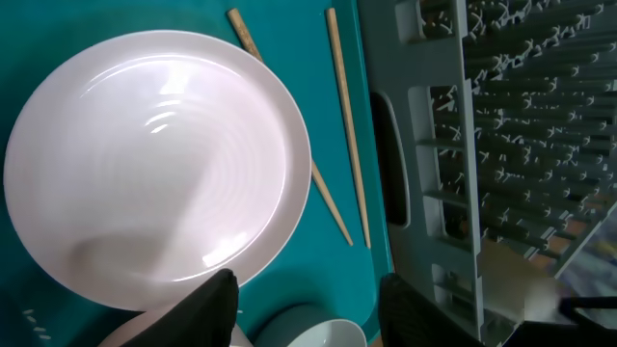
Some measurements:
How close are the fingertips to the teal tray at (x=324, y=273), distance-wise?

23.2 cm

